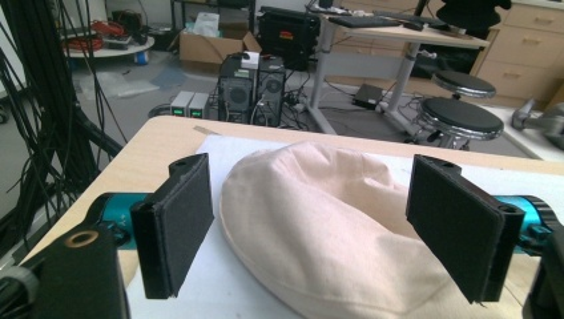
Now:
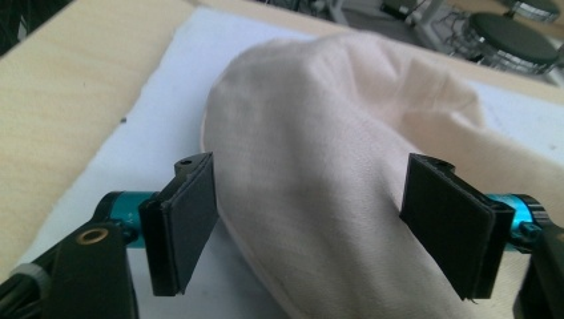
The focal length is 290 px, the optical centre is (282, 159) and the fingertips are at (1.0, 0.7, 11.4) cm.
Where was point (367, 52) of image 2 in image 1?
[307, 152]
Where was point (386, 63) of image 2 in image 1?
[321, 156]
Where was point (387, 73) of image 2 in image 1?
[322, 162]
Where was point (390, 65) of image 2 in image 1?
[323, 157]
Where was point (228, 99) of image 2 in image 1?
[233, 186]
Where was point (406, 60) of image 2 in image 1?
[332, 153]
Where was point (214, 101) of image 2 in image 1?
[226, 189]
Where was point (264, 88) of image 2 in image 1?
[251, 178]
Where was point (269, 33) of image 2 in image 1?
[255, 145]
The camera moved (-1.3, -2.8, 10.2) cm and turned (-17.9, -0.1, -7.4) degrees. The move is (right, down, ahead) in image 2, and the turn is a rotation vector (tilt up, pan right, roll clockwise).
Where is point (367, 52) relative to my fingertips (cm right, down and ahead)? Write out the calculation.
In image 1: (307, 152)
Lens distortion: small
Without the rotation = (307, 152) rotated by (17.9, 0.1, 7.4) degrees = (316, 61)
Parallax in x = 316 − 367 = -51 px
Pixels from centre = 316 − 282 = 34 px
Depth = (focal length × move right − pixels from centre × move ahead) / parallax = (290 × (-1.3) − 34 × 10.2) / (-51) = (-377 − 346.8) / (-51) = -723.8 / (-51) = 14.2 cm
Right of the camera = (x − centre x) × depth / focal length = (367 − 282) × 14.2 / 290 = 4.2 cm
Down from the camera = (y − centre y) × depth / focal length = (52 − 159) × 14.2 / 290 = -5.2 cm
From the fingertips = (right, down, depth) − fingertips = (4.2, -5.2, 14.2) − (1.0, 0.7, 11.4) = (3.2, -5.9, 2.8) cm
Between the fingers? no
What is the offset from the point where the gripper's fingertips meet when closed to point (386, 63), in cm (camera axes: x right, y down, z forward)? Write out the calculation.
In image 1: (321, 156)
Lens distortion: small
Without the rotation = (321, 156) rotated by (17.9, 0.1, 7.4) degrees = (330, 68)
Parallax in x = 330 − 386 = -56 px
Pixels from centre = 330 − 282 = 48 px
Depth = (focal length × move right − pixels from centre × move ahead) / parallax = (290 × (-1.3) − 48 × 10.2) / (-56) = (-377 − 489.6) / (-56) = -866.6 / (-56) = 15.5 cm
Right of the camera = (x − centre x) × depth / focal length = (386 − 282) × 15.5 / 290 = 5.6 cm
Down from the camera = (y − centre y) × depth / focal length = (63 − 159) × 15.5 / 290 = -5.1 cm
From the fingertips = (right, down, depth) − fingertips = (5.6, -5.1, 15.5) − (1.0, 0.7, 11.4) = (4.6, -5.8, 4.1) cm
Between the fingers? no
